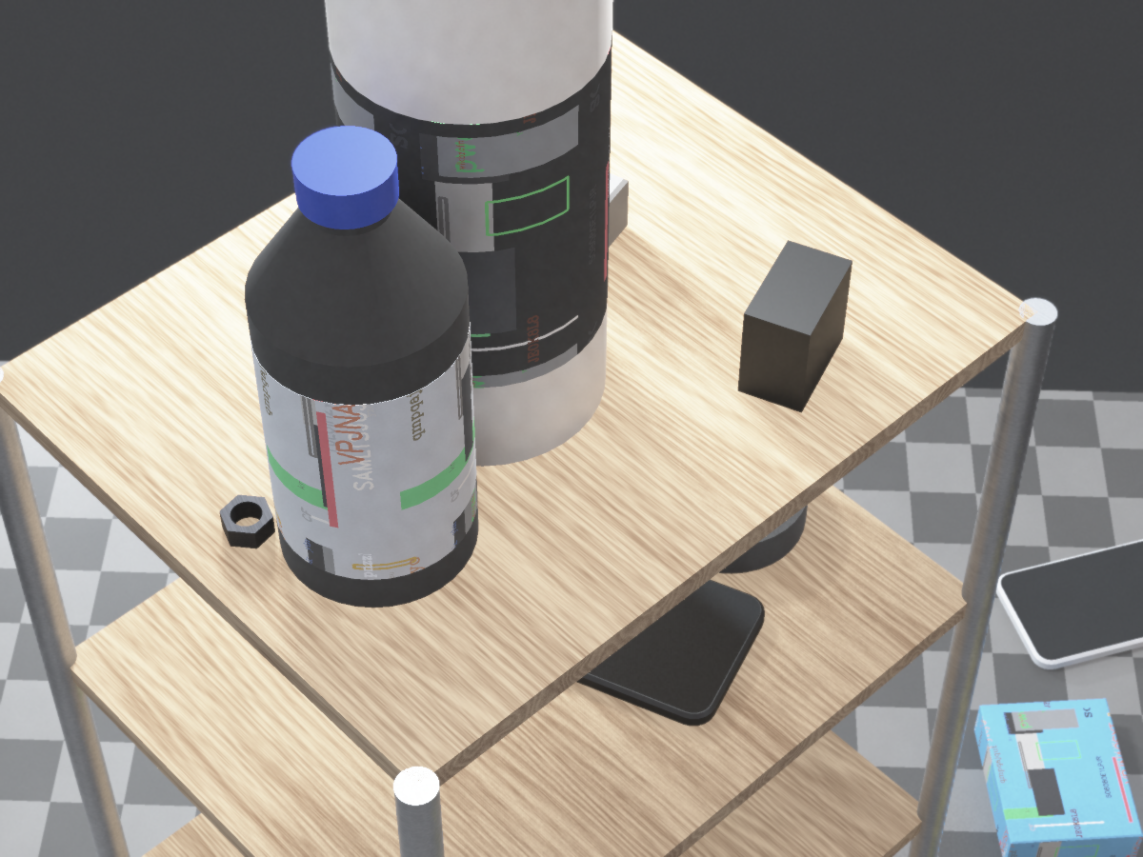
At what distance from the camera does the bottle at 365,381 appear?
Approximately 688 mm
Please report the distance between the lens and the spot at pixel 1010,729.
Approximately 1329 mm
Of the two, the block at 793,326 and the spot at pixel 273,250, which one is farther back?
The block at 793,326
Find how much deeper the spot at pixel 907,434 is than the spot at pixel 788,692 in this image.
Approximately 562 mm
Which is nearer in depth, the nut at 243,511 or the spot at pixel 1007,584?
The nut at 243,511
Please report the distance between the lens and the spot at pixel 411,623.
Approximately 764 mm
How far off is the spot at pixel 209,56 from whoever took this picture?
Approximately 3002 mm
